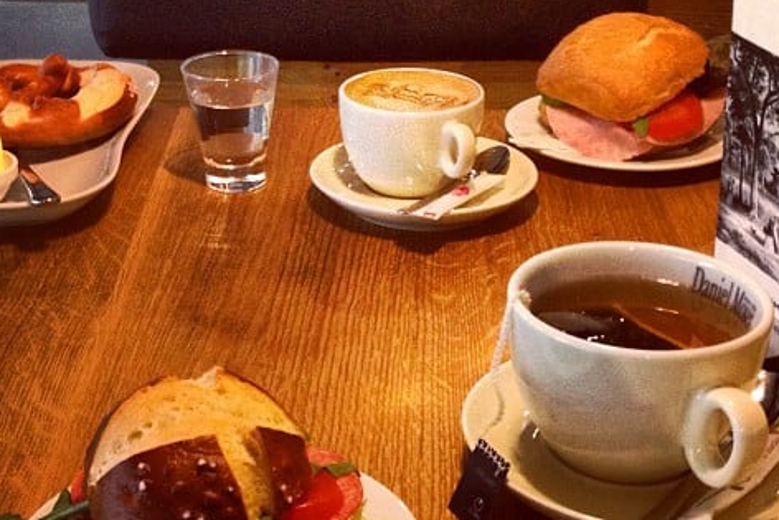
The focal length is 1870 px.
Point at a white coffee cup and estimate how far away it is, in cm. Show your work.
Position in the image: (642, 380)
Edges: (507, 288), (764, 433)
Size in the image = sqrt((764 - 507)**2 + (433 - 288)**2) = 295 px
Real size ~ 12.3 cm
Depth = focal length * real size / size in the image = 1870 * 12.3 / 295 = 78.0 cm
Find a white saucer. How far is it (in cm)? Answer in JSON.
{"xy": [636, 501], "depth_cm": 79.5}
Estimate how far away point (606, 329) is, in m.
0.82
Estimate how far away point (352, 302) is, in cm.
99.8
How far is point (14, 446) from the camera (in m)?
0.84
